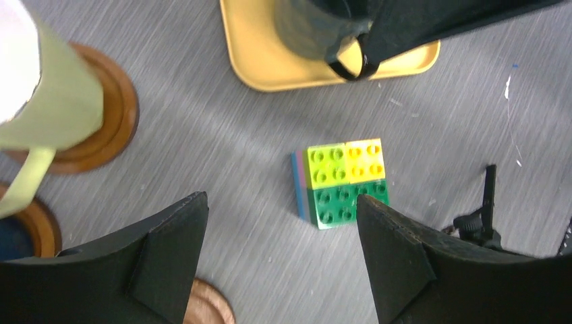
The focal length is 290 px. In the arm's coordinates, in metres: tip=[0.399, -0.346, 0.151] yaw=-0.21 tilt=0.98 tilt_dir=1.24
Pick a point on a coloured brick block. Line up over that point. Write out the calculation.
Coloured brick block: pixel (364, 154)
Where the gripper would land: (258, 195)
Gap right in the picture: about 0.081 m
Gap up in the picture: about 0.035 m
Picture right, in the arm's axes = (cos(yaw), sin(yaw)) = (cos(-0.21), sin(-0.21)) = (0.978, -0.208)
Picture up, in the arm's axes = (-sin(yaw), cos(yaw)) = (0.208, 0.978)
Move = gap right * picture right + gap up * picture up = 0.081 * (0.978, -0.208) + 0.035 * (0.208, 0.978) = (0.086, 0.017) m
Goal = tip + move = (0.399, -0.346) + (0.086, 0.017) = (0.485, -0.329) m
Length of the move = sqrt(0.086^2 + 0.017^2) = 0.088 m
Lined up before the move (within 0.02 m)? 0.088 >= 0.02, so no
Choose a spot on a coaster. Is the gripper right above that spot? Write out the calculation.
Coaster: pixel (76, 160)
Where the gripper would land: (258, 195)
Gap right in the picture: about -0.150 m
Gap up in the picture: about 0.028 m
Picture right, in the arm's axes = (cos(yaw), sin(yaw)) = (cos(-0.21), sin(-0.21)) = (0.978, -0.208)
Picture up, in the arm's axes = (-sin(yaw), cos(yaw)) = (0.208, 0.978)
Move = gap right * picture right + gap up * picture up = -0.150 * (0.978, -0.208) + 0.028 * (0.208, 0.978) = (-0.141, 0.059) m
Goal = tip + move = (0.399, -0.346) + (-0.141, 0.059) = (0.258, -0.287) m
Length of the move = sqrt((-0.141)^2 + 0.059^2) = 0.153 m
Lined up (within 0.02 m)? 0.153 >= 0.02, so no
